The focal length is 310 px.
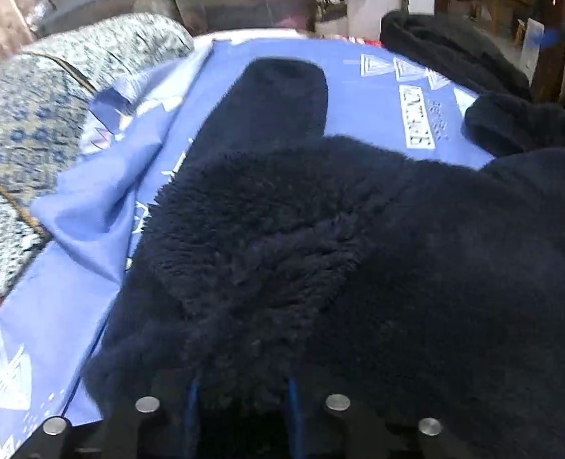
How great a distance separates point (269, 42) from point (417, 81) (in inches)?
12.50

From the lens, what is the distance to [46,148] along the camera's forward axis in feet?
1.207

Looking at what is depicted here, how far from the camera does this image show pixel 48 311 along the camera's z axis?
261mm

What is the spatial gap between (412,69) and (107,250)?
569 mm

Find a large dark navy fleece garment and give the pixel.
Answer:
(365, 249)

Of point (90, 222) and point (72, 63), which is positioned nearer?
point (90, 222)

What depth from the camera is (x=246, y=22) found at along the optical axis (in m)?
0.729

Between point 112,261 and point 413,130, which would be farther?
point 413,130

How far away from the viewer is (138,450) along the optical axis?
0.173 feet

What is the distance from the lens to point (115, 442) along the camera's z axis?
5.3 cm

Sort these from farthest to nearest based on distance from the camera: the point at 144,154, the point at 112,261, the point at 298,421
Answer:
the point at 144,154
the point at 112,261
the point at 298,421

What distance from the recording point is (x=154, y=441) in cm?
5.9

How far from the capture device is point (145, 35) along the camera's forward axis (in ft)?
1.895

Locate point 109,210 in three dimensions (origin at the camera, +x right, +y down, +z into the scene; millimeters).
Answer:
(-212, -29, 342)

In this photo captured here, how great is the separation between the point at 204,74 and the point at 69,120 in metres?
0.273

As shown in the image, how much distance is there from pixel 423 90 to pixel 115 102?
53.8 centimetres

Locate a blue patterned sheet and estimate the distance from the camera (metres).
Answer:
(39, 328), 0.247 metres

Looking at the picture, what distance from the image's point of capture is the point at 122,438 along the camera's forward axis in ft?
0.180

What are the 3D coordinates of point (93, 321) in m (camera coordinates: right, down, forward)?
(-0.187, 0.088, 0.257)
